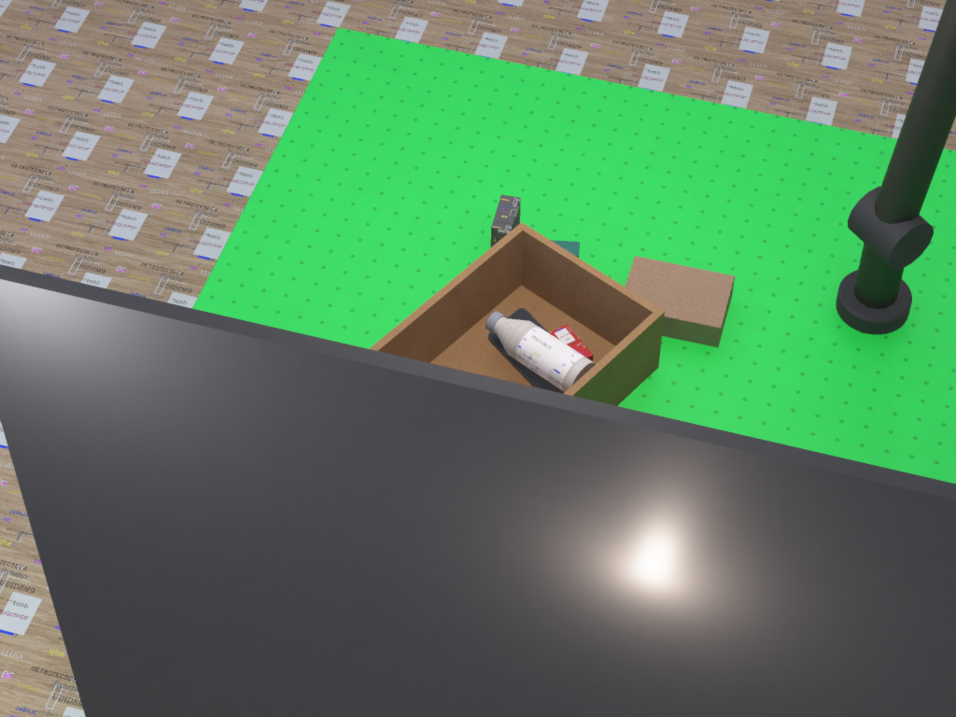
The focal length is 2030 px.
how far between the box at <684, 298> and the surface at <368, 199>
=> 0.53 m
How far off is the box at <684, 298> from whoever took this picture?
=> 2.93 m
How far does the camera sit from the bottle at <540, 350>?
=> 2.80 m
Pick the nearer of the surface at <545, 427> and the surface at <368, 199>.
=> the surface at <545, 427>
From this vantage point, how far off is the surface at <298, 263>?
=> 3.03 m
Estimate how far from the lens the surface at <893, 302> is.
=> 2.93 m
